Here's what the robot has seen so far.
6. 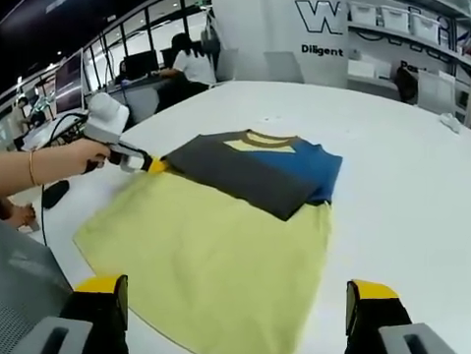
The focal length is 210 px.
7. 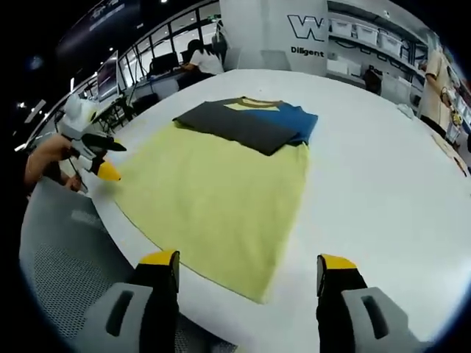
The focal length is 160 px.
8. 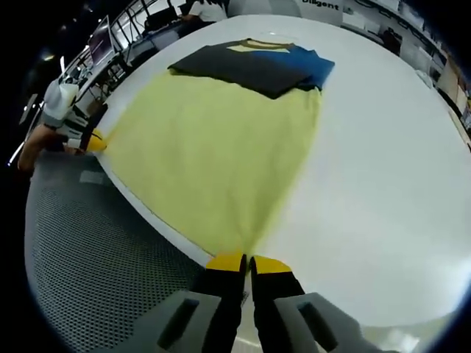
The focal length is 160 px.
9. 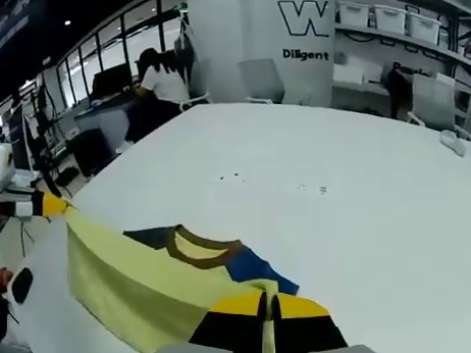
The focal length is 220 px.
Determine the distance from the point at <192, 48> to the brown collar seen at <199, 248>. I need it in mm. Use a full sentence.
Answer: The distance from the point at <192, 48> to the brown collar seen at <199, 248> is 2418 millimetres.
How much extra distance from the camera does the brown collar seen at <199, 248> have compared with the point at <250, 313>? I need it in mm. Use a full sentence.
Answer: Relative to the camera, the brown collar seen at <199, 248> is deeper than the point at <250, 313> by 261 millimetres.
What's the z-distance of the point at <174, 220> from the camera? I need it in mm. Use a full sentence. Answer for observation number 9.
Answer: The scene depth at the point at <174, 220> is 408 millimetres.
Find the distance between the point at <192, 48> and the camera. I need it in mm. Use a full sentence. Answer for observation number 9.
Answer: From the lens, the point at <192, 48> is about 2111 millimetres away.
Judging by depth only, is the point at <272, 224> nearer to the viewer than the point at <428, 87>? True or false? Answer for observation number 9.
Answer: true
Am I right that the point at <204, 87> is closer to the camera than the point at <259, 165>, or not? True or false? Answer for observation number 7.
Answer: false
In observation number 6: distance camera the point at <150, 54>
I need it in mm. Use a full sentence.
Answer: The point at <150, 54> sits 2448 millimetres from the camera.
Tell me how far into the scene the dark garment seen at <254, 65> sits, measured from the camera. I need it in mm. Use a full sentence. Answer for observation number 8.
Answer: Along the camera's viewing axis, the dark garment seen at <254, 65> is 215 millimetres out.
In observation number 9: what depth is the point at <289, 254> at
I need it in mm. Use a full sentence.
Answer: The distance from the camera to the point at <289, 254> is 307 millimetres.
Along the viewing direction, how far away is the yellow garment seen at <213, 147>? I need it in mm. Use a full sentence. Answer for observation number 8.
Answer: The camera's distance to the yellow garment seen at <213, 147> comes out to 166 millimetres.
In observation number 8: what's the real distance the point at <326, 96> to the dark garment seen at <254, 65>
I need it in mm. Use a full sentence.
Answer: The point at <326, 96> and the dark garment seen at <254, 65> sit about 138 millimetres from each other.
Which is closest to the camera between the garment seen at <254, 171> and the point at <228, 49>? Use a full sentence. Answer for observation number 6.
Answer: Between the point at <228, 49> and the garment seen at <254, 171>, the nearer to the camera turns out to be the garment seen at <254, 171>.
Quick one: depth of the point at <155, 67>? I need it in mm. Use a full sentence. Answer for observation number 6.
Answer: Looking through the camera, the point at <155, 67> is about 2593 millimetres away.
